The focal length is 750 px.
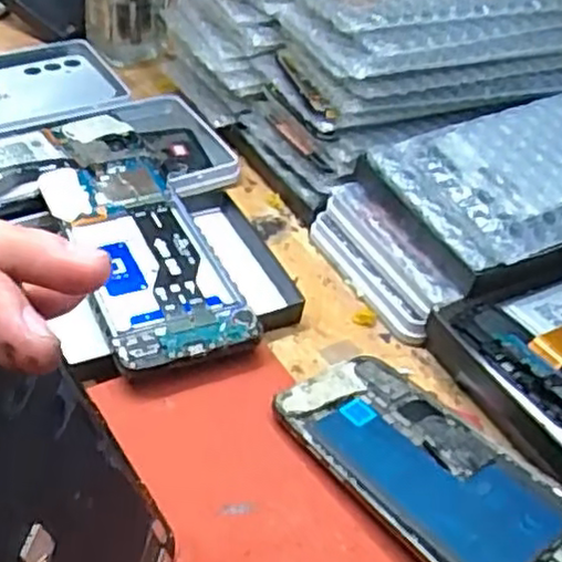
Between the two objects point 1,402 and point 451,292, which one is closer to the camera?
point 1,402

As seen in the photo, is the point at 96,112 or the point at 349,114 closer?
the point at 349,114

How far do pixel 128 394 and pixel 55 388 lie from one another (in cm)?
12.9

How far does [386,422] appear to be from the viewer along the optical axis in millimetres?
352

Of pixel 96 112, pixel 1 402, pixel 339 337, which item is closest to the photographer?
pixel 1 402

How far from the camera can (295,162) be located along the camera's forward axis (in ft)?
1.521

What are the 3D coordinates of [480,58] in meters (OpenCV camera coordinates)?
(0.104, -0.120, 0.429)

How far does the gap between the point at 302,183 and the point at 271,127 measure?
0.043m

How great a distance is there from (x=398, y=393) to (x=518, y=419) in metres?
0.051

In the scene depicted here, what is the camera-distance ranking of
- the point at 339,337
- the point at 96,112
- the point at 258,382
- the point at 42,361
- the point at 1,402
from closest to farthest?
the point at 42,361, the point at 1,402, the point at 258,382, the point at 339,337, the point at 96,112

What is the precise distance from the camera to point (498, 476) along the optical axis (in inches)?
13.13

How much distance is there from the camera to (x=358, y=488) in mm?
322

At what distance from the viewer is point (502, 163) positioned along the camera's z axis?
15.86 inches

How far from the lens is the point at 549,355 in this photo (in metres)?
0.362

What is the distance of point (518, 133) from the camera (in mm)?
416

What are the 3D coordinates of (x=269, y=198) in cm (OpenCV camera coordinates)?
(-0.9, -5.2, 47.9)

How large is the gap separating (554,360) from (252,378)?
0.437ft

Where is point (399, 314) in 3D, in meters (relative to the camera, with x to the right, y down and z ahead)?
(0.059, 0.017, 0.406)

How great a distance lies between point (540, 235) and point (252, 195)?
0.580 ft

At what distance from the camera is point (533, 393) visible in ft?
1.139

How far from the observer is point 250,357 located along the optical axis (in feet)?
1.225

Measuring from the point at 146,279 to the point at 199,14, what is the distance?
21.6cm

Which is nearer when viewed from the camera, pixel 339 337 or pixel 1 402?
pixel 1 402
